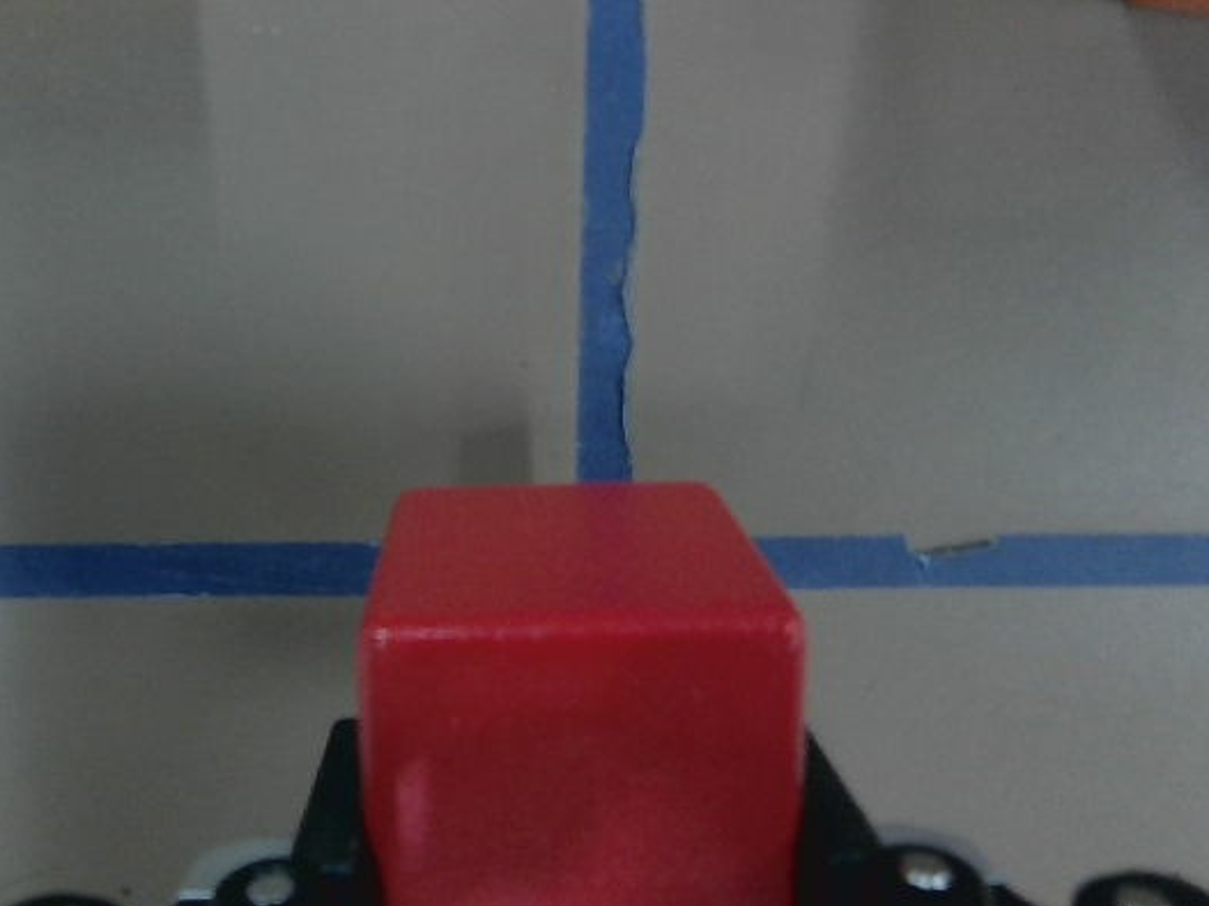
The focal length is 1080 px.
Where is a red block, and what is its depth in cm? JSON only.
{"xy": [582, 651], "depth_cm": 11.8}
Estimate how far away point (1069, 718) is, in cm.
20.4
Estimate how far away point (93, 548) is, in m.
0.192
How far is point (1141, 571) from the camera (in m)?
0.198
